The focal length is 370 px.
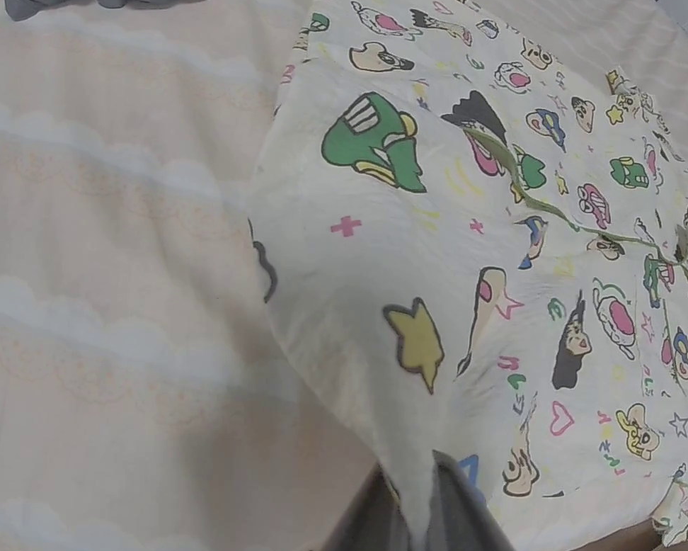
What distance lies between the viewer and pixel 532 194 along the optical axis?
22.9 cm

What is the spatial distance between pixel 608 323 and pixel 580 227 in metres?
0.078

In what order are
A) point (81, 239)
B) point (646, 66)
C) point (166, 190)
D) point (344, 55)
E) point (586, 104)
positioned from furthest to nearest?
point (646, 66)
point (586, 104)
point (344, 55)
point (166, 190)
point (81, 239)

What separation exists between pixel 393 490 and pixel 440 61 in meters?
0.268

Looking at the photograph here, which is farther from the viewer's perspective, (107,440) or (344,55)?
(344,55)

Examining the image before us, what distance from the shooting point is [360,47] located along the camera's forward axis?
210 mm

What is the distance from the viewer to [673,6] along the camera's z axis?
0.750 metres

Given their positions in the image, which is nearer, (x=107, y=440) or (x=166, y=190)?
(x=107, y=440)

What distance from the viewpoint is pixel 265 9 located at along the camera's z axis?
21.3 centimetres

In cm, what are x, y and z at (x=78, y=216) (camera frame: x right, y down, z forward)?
(-11.3, -2.4, 14.1)

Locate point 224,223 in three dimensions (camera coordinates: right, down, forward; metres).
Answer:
(-0.053, -0.023, 0.162)

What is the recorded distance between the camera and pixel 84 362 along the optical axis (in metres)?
0.125

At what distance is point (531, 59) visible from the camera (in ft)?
1.014

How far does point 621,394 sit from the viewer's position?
0.672ft

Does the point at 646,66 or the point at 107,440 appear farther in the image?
the point at 646,66

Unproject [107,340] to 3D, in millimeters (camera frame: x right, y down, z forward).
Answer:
(-91, 24, 131)

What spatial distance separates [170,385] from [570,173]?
31.8cm

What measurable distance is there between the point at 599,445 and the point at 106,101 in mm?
345

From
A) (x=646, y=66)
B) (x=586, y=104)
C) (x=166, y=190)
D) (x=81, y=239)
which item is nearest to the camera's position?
(x=81, y=239)

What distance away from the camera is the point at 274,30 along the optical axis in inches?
8.19

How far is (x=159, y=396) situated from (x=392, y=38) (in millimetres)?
251

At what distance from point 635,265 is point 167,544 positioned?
34.7cm

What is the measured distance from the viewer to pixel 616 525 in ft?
0.599
